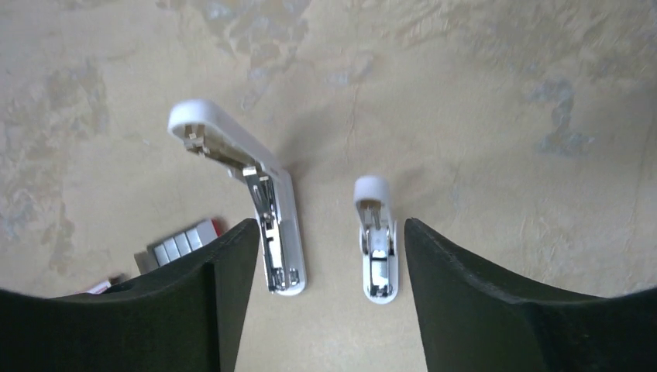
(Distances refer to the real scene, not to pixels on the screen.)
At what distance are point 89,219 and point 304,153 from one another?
0.237 m

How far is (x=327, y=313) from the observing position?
280mm

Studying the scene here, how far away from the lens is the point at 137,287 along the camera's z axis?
0.241ft

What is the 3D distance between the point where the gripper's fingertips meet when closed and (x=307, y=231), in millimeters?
137

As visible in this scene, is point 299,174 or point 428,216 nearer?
point 428,216

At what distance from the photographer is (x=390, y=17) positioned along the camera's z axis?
0.267 metres

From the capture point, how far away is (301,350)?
285mm

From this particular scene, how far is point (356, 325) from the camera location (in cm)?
27.4

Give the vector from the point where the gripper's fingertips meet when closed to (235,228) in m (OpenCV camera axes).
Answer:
(-0.036, -0.001, -0.021)

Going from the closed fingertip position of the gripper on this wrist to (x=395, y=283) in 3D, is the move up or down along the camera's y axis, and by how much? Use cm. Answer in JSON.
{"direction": "down", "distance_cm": 5.6}

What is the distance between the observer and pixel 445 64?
257 mm

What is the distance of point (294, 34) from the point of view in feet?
0.937

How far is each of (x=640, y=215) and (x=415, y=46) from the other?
7.83 inches

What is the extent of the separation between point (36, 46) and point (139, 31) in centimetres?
13.0

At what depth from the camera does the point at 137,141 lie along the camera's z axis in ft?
1.059

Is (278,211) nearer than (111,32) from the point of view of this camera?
Yes

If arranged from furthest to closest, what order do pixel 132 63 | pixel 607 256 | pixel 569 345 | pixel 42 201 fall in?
1. pixel 42 201
2. pixel 132 63
3. pixel 607 256
4. pixel 569 345

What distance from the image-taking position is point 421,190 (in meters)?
0.262

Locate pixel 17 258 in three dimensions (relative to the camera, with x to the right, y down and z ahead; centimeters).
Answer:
(-34.3, 7.2, 35.9)

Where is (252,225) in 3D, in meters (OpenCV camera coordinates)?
(-0.033, 0.014, 0.135)

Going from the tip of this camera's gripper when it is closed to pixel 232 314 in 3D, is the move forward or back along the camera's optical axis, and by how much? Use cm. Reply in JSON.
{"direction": "back", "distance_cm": 3.9}

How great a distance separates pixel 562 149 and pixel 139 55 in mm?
376

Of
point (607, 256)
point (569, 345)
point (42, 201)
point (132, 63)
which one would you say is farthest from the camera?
point (42, 201)

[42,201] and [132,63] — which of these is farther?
[42,201]

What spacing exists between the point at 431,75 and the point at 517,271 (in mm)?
161

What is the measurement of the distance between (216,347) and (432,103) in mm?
227

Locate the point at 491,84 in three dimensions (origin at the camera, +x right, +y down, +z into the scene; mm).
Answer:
(117, -80, 250)
